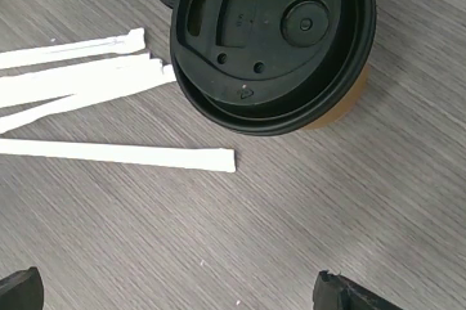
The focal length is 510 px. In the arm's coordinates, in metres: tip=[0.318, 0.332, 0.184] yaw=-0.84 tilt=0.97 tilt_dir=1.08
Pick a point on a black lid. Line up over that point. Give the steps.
Black lid: pixel (272, 26)
Going straight down, the gripper lands at: (309, 258)
Gap right in the picture ≈ 0.011 m (measured parallel to the ground, though from here the point appears left of the landing spot)
Gap up in the picture ≈ 0.098 m
Picture right, in the arm's axes = (cos(yaw), sin(yaw)) = (cos(-0.84), sin(-0.84)) = (0.667, -0.745)
Picture up, in the arm's axes = (-sin(yaw), cos(yaw)) = (0.745, 0.667)
Move = gap right × picture right + gap up × picture up = 0.011 × (0.667, -0.745) + 0.098 × (0.745, 0.667) = (0.080, 0.057) m
Goal = tip + move = (0.318, 0.332) + (0.080, 0.057) = (0.398, 0.389) m
Length of the move = √(0.080² + 0.057²) = 0.098 m
Lined up before the move (within 0.02 m)? 0.098 ≥ 0.02, so no
